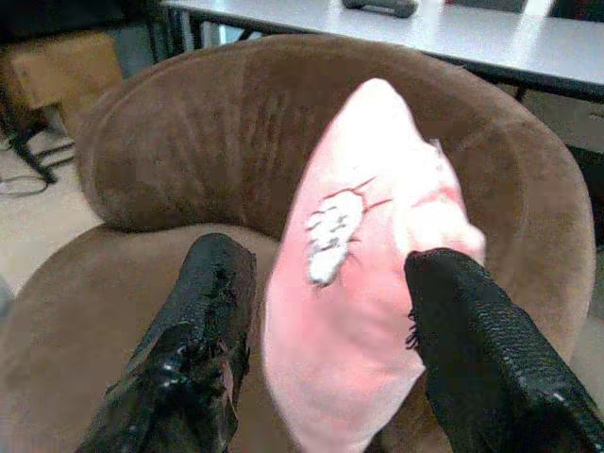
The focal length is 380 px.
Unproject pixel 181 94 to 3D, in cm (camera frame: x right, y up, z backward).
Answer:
(-22.8, 24.2, -70.8)

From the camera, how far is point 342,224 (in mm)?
292

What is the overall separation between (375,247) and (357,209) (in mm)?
41

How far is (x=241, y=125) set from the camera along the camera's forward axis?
72.0 centimetres

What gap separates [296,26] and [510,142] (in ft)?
1.765

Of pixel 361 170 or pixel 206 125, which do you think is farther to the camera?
pixel 206 125

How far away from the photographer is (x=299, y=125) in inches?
26.48

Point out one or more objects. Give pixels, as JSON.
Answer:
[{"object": "dark controller", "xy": [378, 7]}]

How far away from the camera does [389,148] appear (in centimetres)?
31.9

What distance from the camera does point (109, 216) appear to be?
73.9 cm

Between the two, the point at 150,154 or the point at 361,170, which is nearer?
the point at 361,170

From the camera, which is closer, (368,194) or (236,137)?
(368,194)

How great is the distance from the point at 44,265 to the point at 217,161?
0.368m

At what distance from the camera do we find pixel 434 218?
0.229 meters

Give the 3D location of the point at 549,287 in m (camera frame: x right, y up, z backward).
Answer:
(0.228, -0.058, -0.354)

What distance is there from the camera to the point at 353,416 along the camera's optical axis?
1.121 feet

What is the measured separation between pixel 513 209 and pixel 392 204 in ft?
0.776

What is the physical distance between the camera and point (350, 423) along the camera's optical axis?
1.153 feet
